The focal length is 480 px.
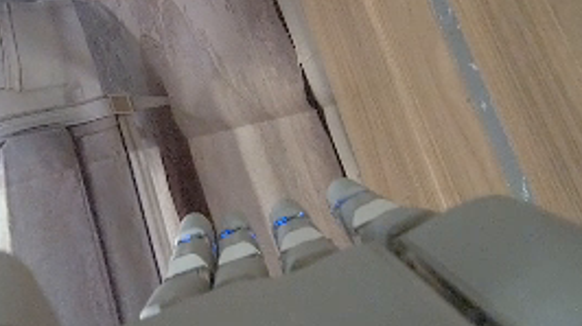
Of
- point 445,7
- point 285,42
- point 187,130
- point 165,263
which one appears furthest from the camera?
point 285,42

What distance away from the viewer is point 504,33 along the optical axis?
29.9 cm

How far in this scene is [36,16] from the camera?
0.546m

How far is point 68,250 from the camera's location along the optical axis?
0.436m

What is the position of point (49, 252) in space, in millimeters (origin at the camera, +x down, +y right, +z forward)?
(81, -234, 429)

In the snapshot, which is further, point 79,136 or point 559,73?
point 79,136

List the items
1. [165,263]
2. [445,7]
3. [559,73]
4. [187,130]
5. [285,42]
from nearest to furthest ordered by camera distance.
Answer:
[559,73] → [445,7] → [165,263] → [187,130] → [285,42]

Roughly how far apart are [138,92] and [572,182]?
0.403m

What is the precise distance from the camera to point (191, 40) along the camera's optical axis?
0.589 m

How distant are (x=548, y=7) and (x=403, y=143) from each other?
197 millimetres

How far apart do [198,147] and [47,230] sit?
0.587ft

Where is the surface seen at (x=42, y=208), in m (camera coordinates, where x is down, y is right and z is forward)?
(0.042, -0.246, 0.438)

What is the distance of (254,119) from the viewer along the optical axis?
56.3cm

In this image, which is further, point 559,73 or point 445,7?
point 445,7

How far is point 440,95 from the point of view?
378 mm

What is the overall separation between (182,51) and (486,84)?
0.359 meters

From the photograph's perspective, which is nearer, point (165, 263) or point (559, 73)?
point (559, 73)

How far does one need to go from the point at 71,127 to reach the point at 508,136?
38.3 centimetres

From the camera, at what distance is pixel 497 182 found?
0.344m

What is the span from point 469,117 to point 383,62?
0.117 m

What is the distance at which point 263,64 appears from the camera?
596mm

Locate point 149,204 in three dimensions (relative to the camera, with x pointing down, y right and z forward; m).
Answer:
(0.039, -0.144, 0.477)

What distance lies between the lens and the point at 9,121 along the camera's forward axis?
18.01 inches
